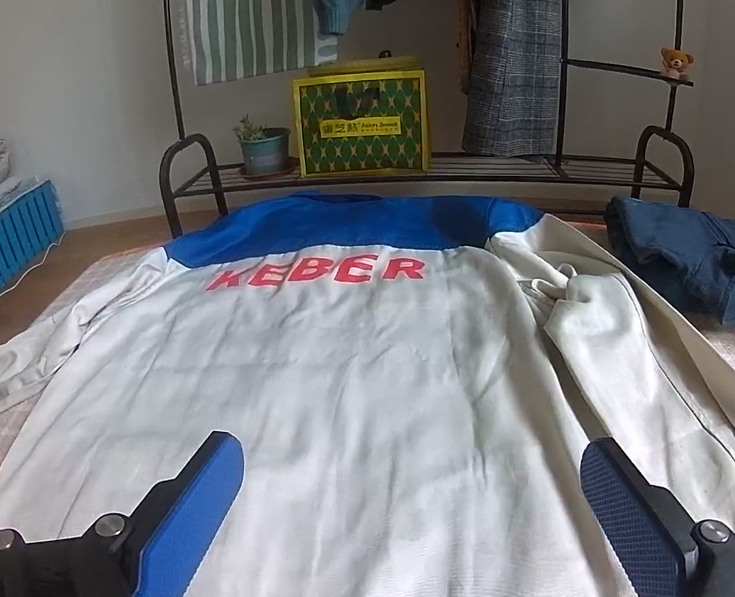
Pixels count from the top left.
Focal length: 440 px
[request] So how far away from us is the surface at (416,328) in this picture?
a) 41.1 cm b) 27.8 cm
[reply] a
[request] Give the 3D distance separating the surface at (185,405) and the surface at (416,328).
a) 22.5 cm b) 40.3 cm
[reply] a
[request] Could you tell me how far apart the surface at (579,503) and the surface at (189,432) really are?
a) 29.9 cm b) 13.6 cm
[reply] a
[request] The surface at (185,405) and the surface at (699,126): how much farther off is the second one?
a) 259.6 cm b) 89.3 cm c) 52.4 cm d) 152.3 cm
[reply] b
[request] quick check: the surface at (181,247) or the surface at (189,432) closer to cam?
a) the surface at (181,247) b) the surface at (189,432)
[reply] b
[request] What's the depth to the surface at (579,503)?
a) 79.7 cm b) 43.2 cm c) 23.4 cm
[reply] c
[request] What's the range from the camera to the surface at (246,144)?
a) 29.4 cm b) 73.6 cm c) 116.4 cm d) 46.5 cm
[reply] c
